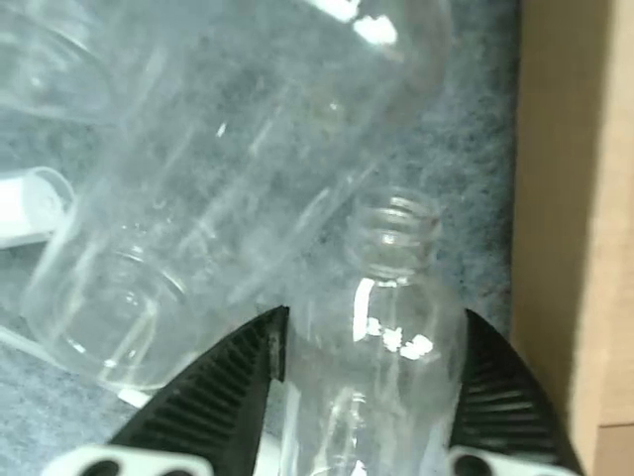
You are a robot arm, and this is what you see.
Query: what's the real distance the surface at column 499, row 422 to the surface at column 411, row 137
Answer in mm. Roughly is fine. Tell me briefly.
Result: Estimated: 63 millimeters.
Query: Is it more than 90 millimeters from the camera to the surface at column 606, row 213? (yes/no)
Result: No.
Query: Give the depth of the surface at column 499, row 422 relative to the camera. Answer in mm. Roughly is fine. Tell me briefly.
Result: Approximately 83 millimeters.
